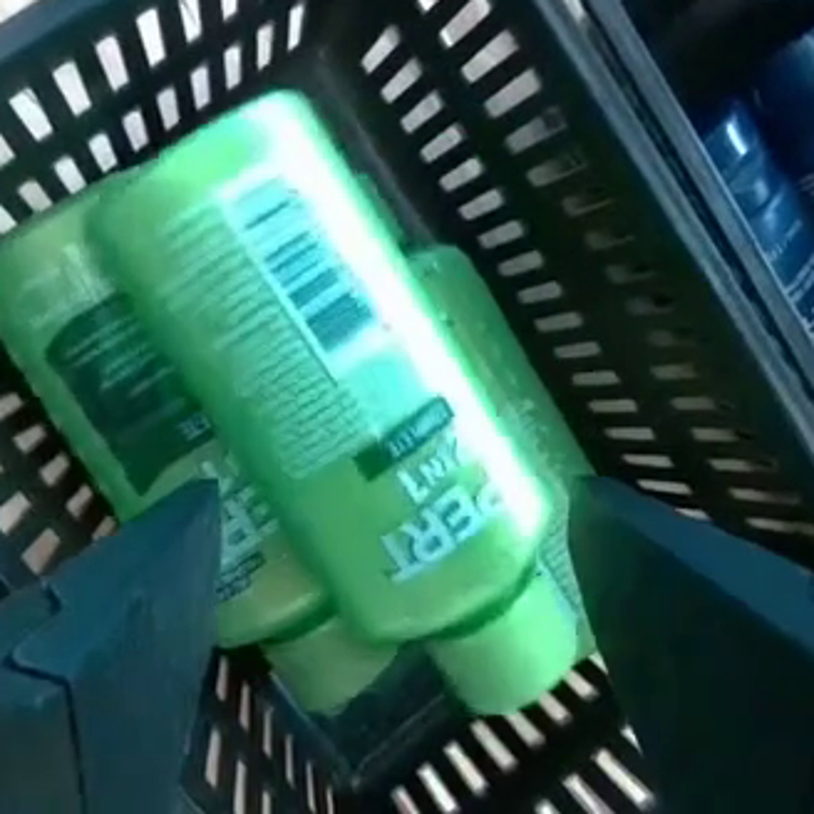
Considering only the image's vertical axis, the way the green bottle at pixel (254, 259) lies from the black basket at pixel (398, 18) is down.
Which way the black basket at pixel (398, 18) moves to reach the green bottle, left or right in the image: left.
